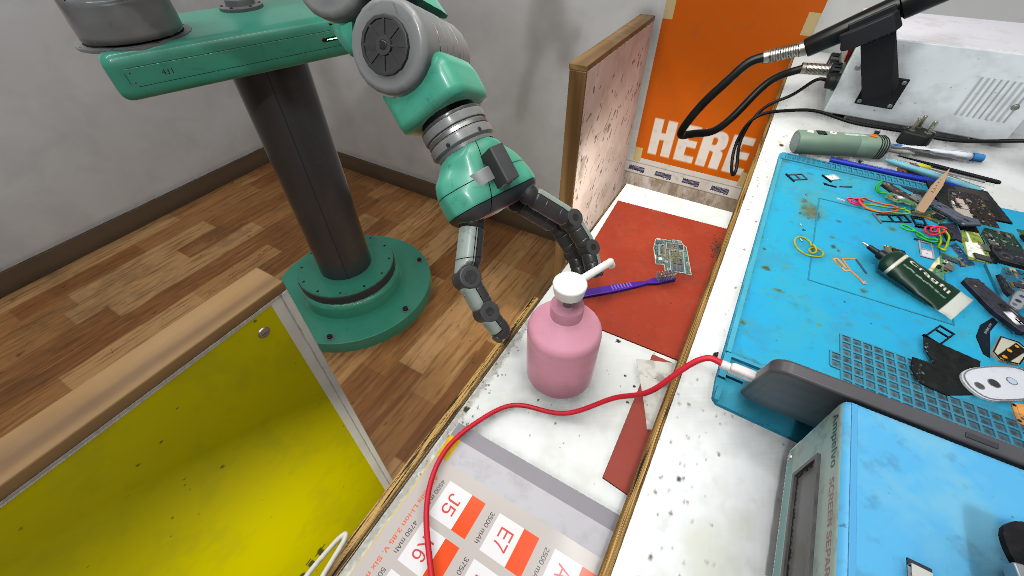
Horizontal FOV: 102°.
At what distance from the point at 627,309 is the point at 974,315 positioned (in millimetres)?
313

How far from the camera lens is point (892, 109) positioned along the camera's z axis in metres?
0.653

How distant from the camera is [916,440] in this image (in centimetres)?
22.8

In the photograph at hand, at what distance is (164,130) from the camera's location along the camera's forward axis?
1.761 meters

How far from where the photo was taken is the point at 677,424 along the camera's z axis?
0.321 m

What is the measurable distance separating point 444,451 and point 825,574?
0.272m

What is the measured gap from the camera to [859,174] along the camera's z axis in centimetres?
56.9

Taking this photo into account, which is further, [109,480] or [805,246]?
[805,246]

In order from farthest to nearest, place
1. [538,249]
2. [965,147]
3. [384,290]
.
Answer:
1. [538,249]
2. [384,290]
3. [965,147]

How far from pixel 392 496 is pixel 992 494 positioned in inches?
14.91

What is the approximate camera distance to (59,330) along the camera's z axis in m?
1.402

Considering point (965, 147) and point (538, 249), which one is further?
point (538, 249)

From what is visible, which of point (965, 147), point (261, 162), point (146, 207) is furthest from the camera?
point (261, 162)

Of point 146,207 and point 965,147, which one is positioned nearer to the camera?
point 965,147

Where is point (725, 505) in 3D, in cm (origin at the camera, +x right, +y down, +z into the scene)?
(14.3, 14.5, 28.0)

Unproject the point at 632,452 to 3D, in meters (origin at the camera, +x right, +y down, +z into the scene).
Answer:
(0.109, 0.149, 0.380)

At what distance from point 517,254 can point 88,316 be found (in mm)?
1512

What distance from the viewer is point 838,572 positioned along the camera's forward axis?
18.7 cm

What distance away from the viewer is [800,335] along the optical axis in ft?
1.235

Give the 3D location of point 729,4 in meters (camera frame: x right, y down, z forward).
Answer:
(0.504, -0.657, 0.973)

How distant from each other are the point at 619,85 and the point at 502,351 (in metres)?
0.829

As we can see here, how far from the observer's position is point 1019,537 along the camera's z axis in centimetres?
19.2

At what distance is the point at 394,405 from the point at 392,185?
1.194 metres
